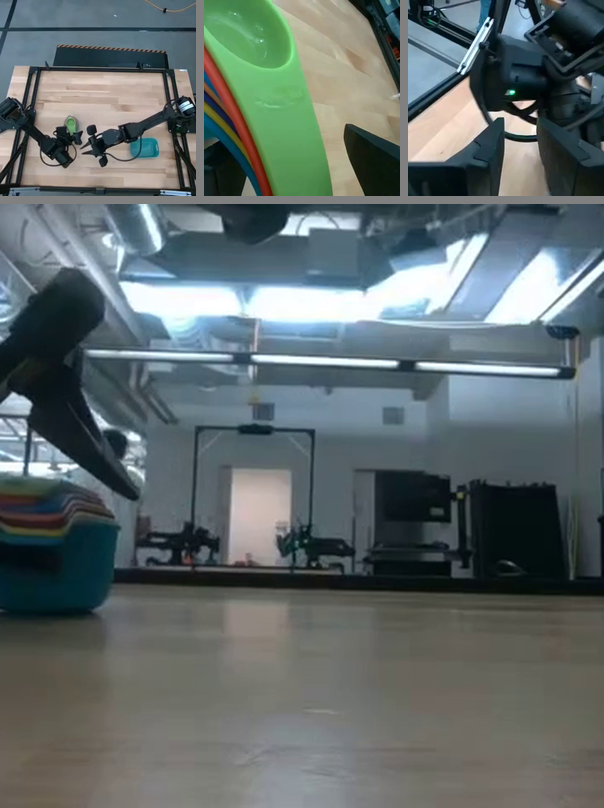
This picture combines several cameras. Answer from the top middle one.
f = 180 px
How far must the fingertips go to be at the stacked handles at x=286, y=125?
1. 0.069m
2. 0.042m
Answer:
2. 0.042m
